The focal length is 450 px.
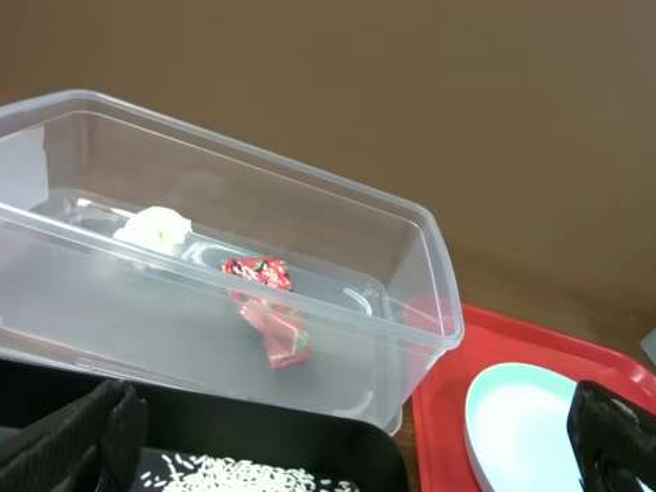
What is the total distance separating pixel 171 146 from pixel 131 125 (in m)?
0.03

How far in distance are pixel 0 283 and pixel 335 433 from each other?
21.9 cm

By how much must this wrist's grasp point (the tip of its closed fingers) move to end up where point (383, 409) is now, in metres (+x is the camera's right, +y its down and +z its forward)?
(0.031, 0.072, 0.191)

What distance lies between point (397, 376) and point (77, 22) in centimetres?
54.3

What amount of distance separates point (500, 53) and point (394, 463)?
1.566 ft

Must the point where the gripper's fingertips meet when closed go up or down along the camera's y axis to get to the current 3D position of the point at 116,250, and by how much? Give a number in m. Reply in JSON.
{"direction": "up", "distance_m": 0.032}

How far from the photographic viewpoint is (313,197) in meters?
0.39

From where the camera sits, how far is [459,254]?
1.919 feet

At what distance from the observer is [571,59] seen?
51.4 cm

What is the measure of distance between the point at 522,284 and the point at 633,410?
541 mm

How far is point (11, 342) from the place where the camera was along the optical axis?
0.27 metres

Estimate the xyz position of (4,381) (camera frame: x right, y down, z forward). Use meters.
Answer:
(-0.156, 0.066, 0.223)

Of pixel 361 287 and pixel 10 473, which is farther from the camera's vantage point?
pixel 361 287

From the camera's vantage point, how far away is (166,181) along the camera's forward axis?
39.6 centimetres

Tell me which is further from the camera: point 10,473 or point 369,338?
point 369,338

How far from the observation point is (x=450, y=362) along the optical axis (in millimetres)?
385

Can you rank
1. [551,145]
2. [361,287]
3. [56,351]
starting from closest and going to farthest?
[56,351]
[361,287]
[551,145]

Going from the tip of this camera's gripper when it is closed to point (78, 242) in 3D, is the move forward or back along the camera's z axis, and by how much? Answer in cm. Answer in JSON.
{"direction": "forward", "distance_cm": 12.0}

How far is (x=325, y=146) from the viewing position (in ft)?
1.93

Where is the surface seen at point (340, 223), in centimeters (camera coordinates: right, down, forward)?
(1.3, -2.0, 40.2)

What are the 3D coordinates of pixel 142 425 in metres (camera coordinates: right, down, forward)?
(-0.040, 0.039, 0.099)

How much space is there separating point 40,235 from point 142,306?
2.40 inches

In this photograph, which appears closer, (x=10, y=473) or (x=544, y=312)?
(x=10, y=473)

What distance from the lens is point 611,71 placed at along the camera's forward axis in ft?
1.70

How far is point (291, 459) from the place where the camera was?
258 millimetres

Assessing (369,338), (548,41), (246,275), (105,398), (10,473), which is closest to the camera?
(10,473)

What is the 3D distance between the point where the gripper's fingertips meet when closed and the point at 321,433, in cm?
17.3
